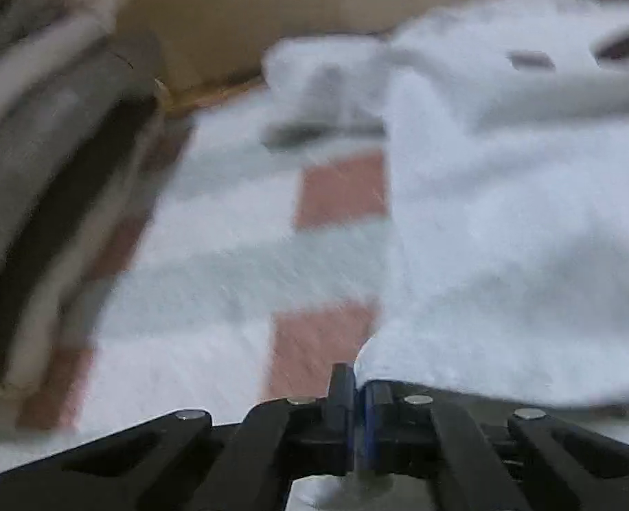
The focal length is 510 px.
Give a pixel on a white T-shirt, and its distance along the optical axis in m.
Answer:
(609,216), 0.231 m

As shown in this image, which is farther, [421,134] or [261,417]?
[421,134]

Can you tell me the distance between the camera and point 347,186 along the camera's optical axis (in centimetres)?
34.8

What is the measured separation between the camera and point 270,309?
29.6 centimetres

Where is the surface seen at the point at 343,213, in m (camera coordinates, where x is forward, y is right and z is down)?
(0.329, 0.019, -0.027)

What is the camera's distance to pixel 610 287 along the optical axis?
20.2 centimetres

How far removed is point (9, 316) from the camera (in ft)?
0.954

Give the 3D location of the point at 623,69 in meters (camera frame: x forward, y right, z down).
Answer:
(0.270, 0.196, -0.121)

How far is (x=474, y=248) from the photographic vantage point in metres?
0.247

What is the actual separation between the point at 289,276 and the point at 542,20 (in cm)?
29.2

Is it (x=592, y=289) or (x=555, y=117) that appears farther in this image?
(x=555, y=117)

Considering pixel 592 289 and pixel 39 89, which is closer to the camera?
pixel 592 289

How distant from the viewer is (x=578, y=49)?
306mm

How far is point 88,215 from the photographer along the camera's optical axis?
393 millimetres

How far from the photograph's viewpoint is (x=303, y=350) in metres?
0.266

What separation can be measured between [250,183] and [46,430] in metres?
0.239

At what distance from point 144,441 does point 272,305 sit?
0.688 ft

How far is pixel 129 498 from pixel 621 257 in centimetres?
22.6
